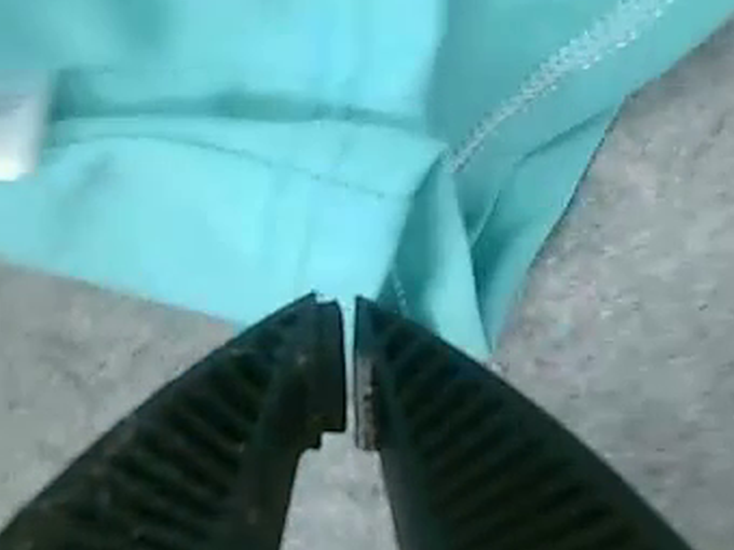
how far away is the spot at x=650, y=93 from the spot at x=629, y=72
I need it in cm. Digits only.
1.6
Depth estimate for the spot at x=732, y=484, please. I need it in cm. Digits only.
22.5
How far are the spot at x=637, y=108 and the spot at x=732, y=484 from each other? I need it in cm. Digits only.
9.5
Range to the spot at x=637, y=108? I need it in cm. Digits only.
18.4
Compare the spot at x=439, y=533 with the spot at x=504, y=147: which one is closer to the camera?
spot at x=439, y=533
